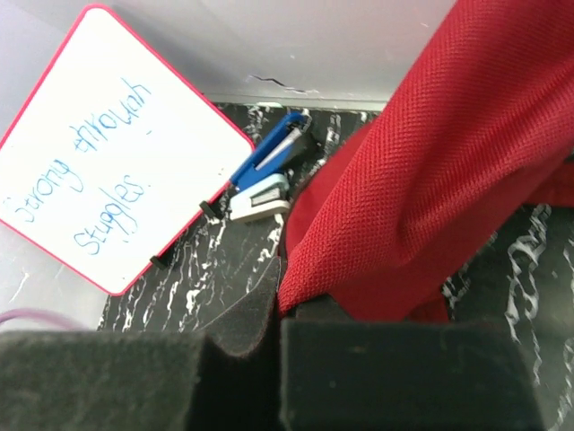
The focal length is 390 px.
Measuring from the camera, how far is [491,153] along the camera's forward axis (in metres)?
0.117

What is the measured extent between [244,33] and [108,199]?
14.04 inches

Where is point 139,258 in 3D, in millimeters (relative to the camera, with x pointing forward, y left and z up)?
(715, 264, -77)

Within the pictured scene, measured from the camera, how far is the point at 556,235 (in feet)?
1.165

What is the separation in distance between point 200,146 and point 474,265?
425mm

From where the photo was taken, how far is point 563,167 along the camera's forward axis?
1.133ft

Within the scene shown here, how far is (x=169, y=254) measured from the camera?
0.729 metres

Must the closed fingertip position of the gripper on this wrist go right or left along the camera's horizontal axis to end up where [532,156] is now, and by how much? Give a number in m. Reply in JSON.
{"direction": "right", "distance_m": 0.074}

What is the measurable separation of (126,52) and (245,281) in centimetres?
36.6

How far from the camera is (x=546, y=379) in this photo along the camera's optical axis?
0.335m

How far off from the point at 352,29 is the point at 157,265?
1.681 ft

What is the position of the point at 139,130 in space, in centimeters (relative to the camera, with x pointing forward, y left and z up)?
(60.5, 22.3, 12.9)

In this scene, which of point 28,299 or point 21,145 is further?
point 28,299

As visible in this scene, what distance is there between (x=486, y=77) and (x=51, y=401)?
0.121 metres

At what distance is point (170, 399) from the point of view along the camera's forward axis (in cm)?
3.4

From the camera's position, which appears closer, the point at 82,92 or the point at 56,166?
the point at 82,92

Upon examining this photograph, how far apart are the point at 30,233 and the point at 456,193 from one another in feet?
2.526

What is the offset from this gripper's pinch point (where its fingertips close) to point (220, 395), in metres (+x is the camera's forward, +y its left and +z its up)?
(-0.100, 0.010, -0.004)

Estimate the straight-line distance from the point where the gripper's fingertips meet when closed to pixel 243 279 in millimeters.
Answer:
464

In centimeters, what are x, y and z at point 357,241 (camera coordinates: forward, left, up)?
(10.7, -2.0, -0.7)

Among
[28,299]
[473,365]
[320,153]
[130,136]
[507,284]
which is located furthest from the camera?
[28,299]

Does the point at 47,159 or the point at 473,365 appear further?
the point at 47,159

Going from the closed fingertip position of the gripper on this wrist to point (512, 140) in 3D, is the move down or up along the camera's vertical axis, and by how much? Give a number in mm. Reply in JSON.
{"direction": "up", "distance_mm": 42}

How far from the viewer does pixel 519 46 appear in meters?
0.107

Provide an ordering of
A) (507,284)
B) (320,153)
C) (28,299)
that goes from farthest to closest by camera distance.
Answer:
1. (28,299)
2. (320,153)
3. (507,284)

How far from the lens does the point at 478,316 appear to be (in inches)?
15.08

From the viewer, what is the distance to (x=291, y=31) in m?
0.450
